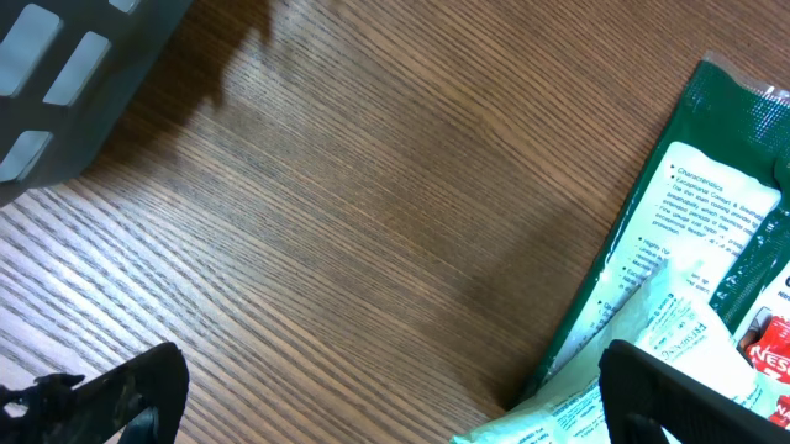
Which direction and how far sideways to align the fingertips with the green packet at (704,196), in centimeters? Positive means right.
+13.7
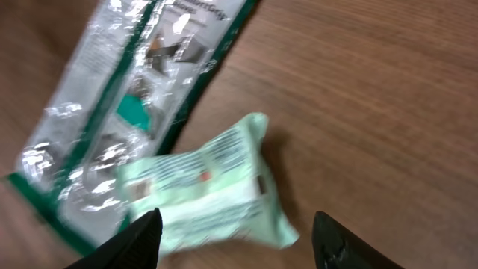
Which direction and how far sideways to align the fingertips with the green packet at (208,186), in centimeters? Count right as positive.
-1.7
